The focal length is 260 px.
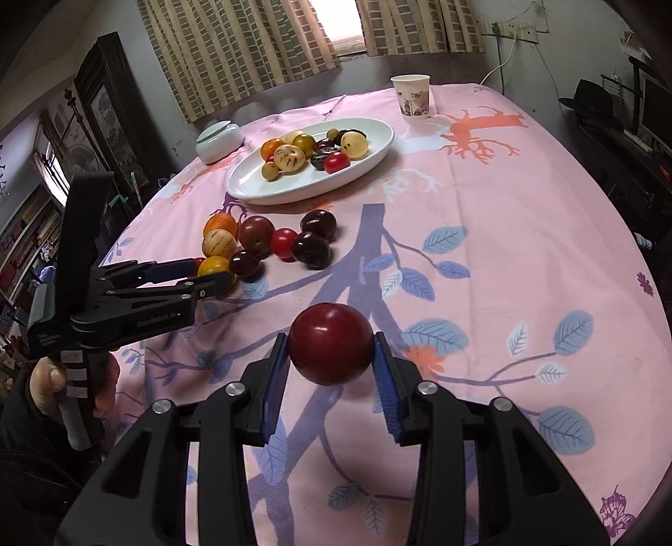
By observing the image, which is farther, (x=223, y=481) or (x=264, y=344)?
(x=264, y=344)

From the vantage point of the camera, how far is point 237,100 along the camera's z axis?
1060mm

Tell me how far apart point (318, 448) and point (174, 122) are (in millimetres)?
1863

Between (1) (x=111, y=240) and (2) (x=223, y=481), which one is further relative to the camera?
(1) (x=111, y=240)

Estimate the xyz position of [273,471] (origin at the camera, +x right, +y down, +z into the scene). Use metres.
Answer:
(-0.036, 0.119, 0.119)

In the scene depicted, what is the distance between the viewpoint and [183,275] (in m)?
0.227

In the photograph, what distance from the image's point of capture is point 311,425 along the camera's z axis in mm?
138

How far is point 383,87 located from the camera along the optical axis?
92.3 centimetres

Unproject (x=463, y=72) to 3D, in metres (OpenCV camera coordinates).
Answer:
(0.561, -0.862, 0.742)

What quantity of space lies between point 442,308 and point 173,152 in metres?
1.942

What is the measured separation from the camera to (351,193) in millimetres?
285

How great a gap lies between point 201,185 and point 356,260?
1.507 ft

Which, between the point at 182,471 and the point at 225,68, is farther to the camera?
the point at 225,68

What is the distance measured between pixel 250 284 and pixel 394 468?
195 millimetres

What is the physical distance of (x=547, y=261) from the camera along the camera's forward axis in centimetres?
14.9

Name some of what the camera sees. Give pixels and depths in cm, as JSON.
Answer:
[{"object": "pink floral-print tablecloth", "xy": [504, 252], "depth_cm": 17.2}, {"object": "round dark-red plum", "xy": [331, 350], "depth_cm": 10.6}]

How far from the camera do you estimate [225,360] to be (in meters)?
0.186

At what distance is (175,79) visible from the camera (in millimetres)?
926
